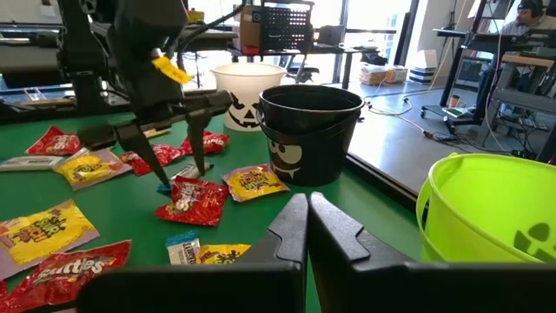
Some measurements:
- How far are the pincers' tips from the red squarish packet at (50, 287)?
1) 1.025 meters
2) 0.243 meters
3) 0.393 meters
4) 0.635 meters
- 2
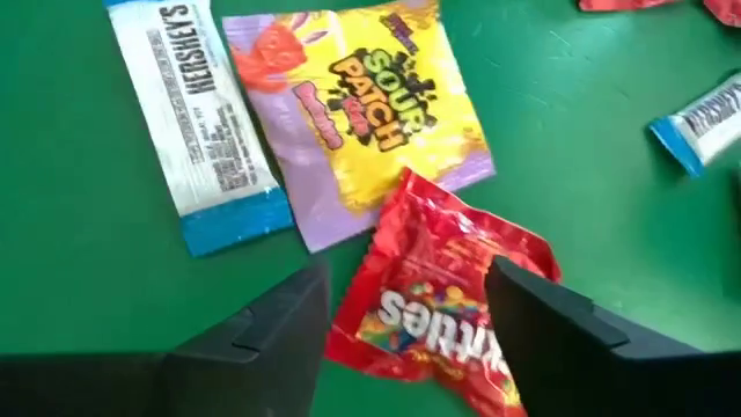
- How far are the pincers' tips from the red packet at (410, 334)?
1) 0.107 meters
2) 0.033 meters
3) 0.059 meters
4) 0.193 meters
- 2
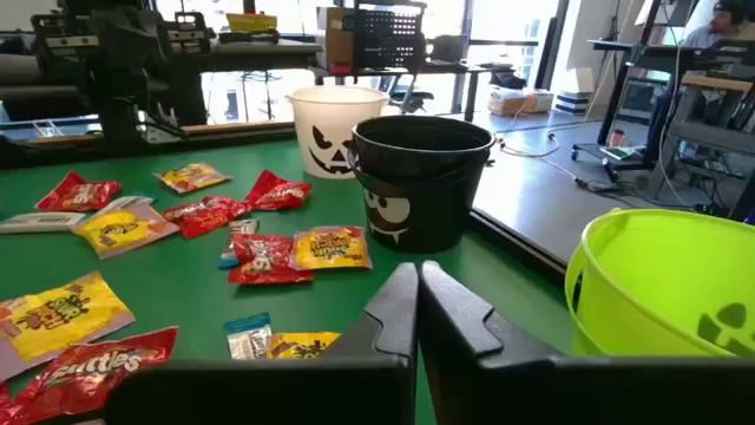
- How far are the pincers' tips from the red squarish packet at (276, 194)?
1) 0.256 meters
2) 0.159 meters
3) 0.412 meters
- 3
